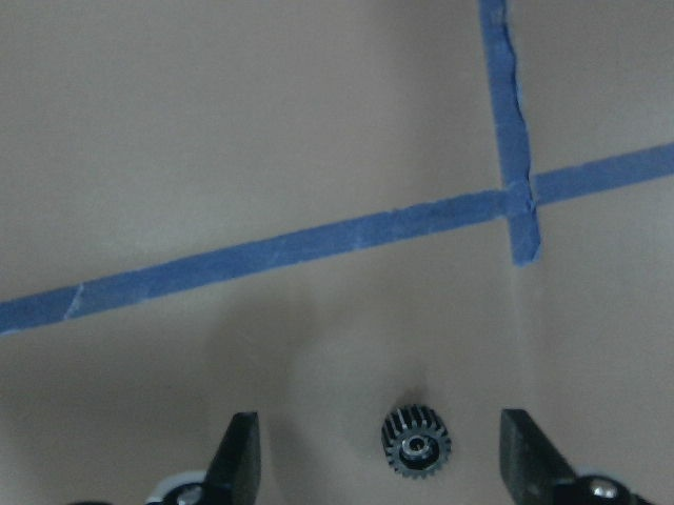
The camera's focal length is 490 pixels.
Q1. Across, is the gear bigger than 1 cm? (yes/no)
A1. Yes

Q2. depth from camera for the gear
Answer in centimeters.
A2. Relative to the camera, the gear sits at a depth of 15.9 cm.

